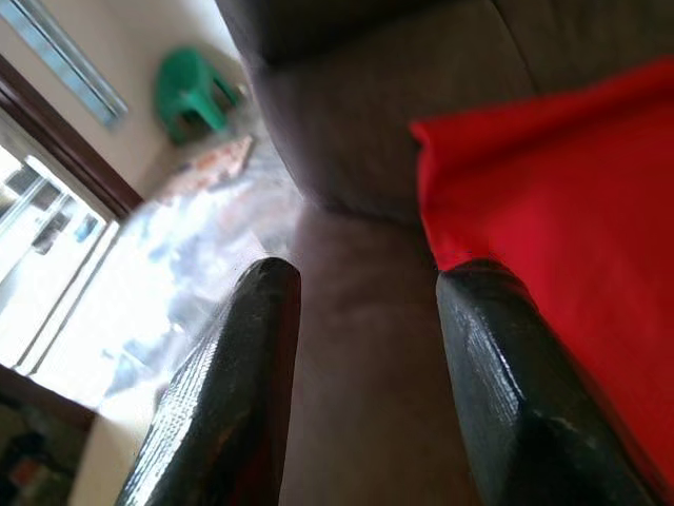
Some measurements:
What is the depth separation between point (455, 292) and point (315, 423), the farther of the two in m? 0.280 meters
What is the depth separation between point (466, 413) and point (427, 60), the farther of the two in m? 0.356 meters
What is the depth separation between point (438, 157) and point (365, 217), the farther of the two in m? 0.113 meters
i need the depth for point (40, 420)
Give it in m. 0.815 meters
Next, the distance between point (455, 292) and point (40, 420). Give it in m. 0.992 meters
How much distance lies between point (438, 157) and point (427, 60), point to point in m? 0.102 meters
